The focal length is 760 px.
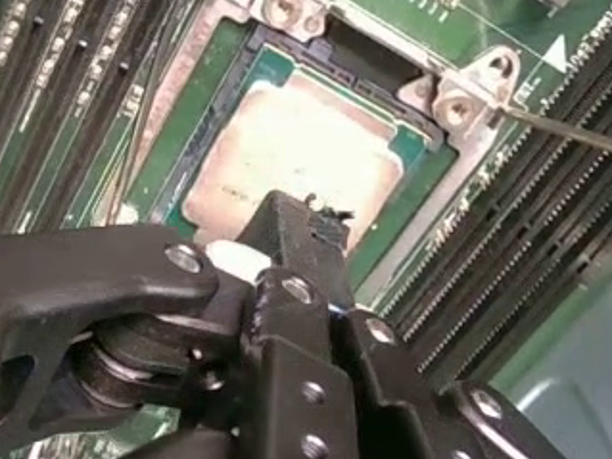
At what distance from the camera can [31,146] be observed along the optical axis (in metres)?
0.18

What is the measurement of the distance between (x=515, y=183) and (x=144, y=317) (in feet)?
0.39

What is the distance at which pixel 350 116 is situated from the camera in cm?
17.7

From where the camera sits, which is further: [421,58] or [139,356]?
[421,58]

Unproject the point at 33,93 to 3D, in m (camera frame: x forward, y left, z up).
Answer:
(0.172, 0.062, 0.031)

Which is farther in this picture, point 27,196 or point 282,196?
point 27,196

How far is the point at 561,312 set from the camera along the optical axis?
0.21 metres

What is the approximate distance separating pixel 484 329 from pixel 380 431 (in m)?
0.11

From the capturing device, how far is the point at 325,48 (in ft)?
0.57

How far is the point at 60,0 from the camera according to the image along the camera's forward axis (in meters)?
0.16

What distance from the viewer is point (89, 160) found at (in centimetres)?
18.1

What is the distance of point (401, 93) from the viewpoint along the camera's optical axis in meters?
0.18

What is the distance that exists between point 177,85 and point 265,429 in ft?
0.37

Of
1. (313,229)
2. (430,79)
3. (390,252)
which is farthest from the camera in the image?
(390,252)

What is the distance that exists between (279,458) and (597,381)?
147 mm

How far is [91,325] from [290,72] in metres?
0.09

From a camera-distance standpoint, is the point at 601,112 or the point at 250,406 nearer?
the point at 250,406

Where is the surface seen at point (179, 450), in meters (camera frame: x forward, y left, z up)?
(0.080, 0.014, -0.024)

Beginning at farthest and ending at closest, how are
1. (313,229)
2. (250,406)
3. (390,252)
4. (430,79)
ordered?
(390,252) > (430,79) > (313,229) > (250,406)

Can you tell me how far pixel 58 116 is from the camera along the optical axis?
0.17 m

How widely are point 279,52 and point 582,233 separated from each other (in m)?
0.09

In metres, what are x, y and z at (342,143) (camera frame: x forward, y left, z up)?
(0.178, -0.008, 0.020)

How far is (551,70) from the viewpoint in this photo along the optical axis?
0.599 ft
